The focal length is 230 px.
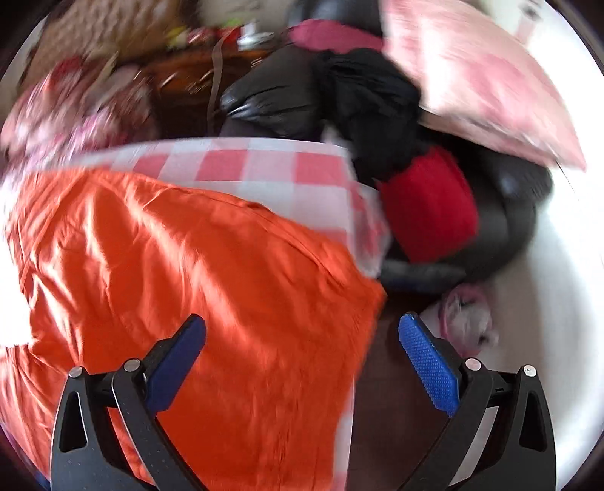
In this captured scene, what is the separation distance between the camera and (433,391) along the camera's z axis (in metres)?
0.066

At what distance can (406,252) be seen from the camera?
0.436 metres

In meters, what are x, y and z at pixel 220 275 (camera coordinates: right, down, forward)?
(-0.063, 0.018, 0.168)

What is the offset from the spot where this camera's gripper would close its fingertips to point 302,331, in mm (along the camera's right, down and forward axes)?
(-2, 21, 31)

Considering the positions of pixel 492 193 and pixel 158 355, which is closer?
pixel 158 355

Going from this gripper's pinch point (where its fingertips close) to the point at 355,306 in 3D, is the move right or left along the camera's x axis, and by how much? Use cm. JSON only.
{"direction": "right", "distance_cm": 3.9}

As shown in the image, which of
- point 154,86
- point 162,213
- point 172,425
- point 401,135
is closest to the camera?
point 172,425

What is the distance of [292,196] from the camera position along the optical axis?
0.757 ft

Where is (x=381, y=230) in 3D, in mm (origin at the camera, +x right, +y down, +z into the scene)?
(140, -37, 407)

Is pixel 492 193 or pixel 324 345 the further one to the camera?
pixel 492 193

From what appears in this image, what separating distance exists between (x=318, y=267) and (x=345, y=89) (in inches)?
15.63

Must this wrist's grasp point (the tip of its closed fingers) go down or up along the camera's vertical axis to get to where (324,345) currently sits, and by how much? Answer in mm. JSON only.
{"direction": "down", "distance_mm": 31}

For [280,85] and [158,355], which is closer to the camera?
[158,355]

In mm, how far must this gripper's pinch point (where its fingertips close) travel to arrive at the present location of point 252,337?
51

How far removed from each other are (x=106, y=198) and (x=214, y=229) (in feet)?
0.603

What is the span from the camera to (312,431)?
0.129 m

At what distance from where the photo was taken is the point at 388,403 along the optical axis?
648 mm

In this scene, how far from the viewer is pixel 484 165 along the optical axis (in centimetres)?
45.3

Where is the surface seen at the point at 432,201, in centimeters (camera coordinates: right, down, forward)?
(20.8, -8.1, 33.4)

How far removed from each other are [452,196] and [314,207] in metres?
0.275

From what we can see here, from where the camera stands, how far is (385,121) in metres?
0.361

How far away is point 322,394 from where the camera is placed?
14.3 centimetres

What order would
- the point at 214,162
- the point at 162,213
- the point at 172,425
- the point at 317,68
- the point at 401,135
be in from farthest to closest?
the point at 317,68, the point at 401,135, the point at 214,162, the point at 162,213, the point at 172,425

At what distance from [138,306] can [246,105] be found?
38.2 centimetres

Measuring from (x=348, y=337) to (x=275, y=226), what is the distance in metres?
0.108

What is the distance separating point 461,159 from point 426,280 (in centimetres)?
37.8

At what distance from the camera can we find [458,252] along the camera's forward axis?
1.631 ft
